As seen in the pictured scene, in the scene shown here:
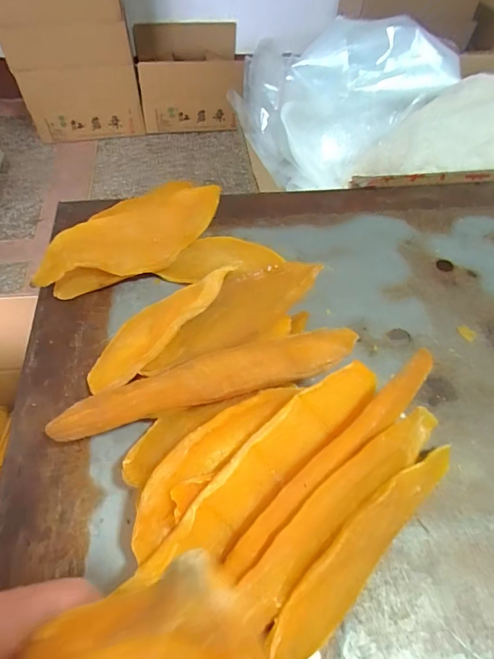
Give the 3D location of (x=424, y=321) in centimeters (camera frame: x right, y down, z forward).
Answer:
(13.5, -0.6, 31.8)

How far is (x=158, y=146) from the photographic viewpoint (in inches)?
68.38

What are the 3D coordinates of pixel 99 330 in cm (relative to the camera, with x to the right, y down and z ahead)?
(-10.6, 0.1, 29.9)

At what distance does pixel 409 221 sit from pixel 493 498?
23.7 cm

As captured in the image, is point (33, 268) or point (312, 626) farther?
point (33, 268)

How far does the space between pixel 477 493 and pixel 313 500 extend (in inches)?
4.76

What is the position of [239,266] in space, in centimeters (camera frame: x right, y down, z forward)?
(-0.6, -4.8, 31.4)

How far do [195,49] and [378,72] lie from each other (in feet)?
5.226

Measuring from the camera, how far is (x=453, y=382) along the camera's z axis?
0.290m

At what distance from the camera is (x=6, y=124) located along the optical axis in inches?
69.28

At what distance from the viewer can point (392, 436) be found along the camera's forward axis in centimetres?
21.4

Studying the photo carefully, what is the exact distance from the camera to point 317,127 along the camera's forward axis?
0.533 meters

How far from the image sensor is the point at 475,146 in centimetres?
43.9

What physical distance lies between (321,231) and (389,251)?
60 mm

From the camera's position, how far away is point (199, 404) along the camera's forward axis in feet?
0.819

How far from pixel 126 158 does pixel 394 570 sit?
182.0 cm

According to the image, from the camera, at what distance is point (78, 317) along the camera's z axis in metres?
0.304

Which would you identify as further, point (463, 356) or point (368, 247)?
point (368, 247)

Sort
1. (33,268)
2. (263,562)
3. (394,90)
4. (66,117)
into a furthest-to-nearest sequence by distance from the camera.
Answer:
(66,117), (33,268), (394,90), (263,562)

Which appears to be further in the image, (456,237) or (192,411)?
(456,237)

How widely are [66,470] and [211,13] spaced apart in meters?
2.216

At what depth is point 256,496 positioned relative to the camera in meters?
0.205

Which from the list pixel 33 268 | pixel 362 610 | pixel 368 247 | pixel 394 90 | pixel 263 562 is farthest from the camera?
pixel 33 268
